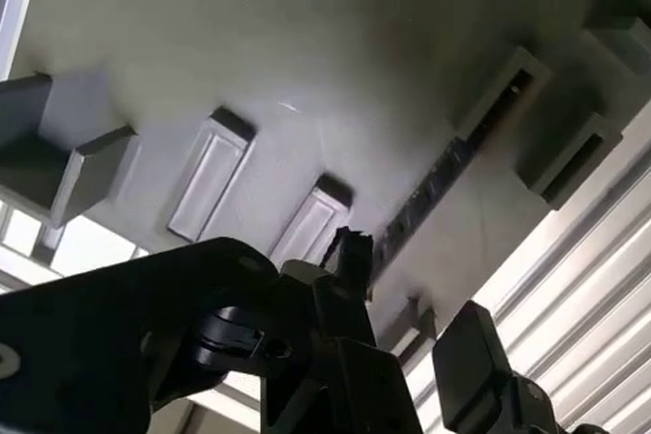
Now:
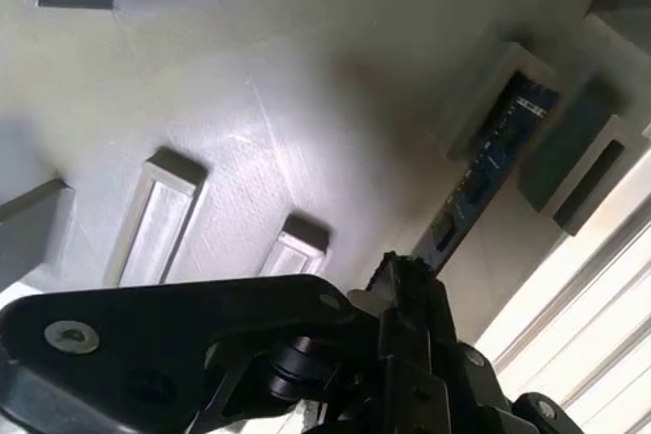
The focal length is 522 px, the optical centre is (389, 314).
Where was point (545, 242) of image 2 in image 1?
[534, 215]
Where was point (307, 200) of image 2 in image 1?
[336, 163]
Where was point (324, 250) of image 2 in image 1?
[348, 207]
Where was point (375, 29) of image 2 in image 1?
[408, 24]
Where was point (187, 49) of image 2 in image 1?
[251, 27]
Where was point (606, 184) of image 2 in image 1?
[587, 168]
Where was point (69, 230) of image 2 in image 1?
[132, 173]
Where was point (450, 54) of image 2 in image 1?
[468, 50]
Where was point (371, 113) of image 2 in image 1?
[398, 94]
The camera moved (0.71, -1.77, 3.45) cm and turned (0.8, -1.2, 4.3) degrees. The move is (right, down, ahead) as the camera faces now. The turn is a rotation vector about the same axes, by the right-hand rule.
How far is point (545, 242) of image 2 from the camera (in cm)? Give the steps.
Match in image 1: (534, 215)
Lens distortion: small
Corrected for the turn = (534, 215) rotated by (-0.8, 1.2, -4.3) degrees = (538, 211)
Parallax in y = 211 - 242 = -31 px
Pixels from centre = 211 - 314 = -103 px
Depth = (focal length * move down - pixels from centre * move ahead) / parallax = (522 * (-1.77) - (-103) * 3.45) / (-31) = (-923.94 - (-355.35)) / (-31) = -568.59 / (-31) = 18.3 cm
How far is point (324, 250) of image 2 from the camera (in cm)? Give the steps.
Match in image 1: (348, 207)
Lens distortion: small
Corrected for the turn = (348, 207) rotated by (-0.8, 1.2, -4.3) degrees = (351, 218)
Parallax in y = 218 - 250 = -32 px
Pixels from centre = 218 - 314 = -96 px
Depth = (focal length * move down - pixels from centre * move ahead) / parallax = (522 * (-1.77) - (-96) * 3.45) / (-32) = (-923.94 - (-331.2)) / (-32) = -592.74 / (-32) = 18.5 cm
